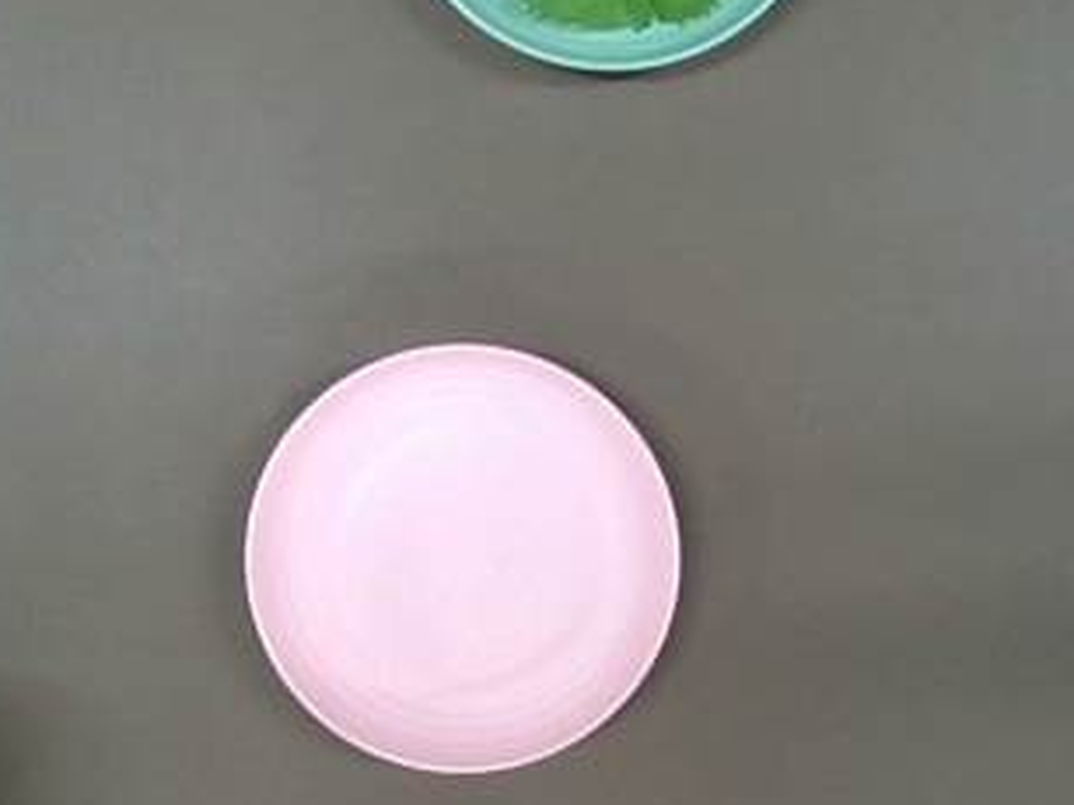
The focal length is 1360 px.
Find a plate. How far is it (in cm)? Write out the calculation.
Pixel: (463, 523)
Opposite edges: (246, 558), (676, 558)
Span in pixels = 676 - 246 = 430 px
Real span ~ 20.0 cm
Distance from the camera = focal length * real span / span in pixels = 1360 * 20.0 / 430 = 63.3 cm
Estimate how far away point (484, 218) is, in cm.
63.0
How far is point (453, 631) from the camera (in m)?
0.650
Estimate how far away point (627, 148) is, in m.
0.626
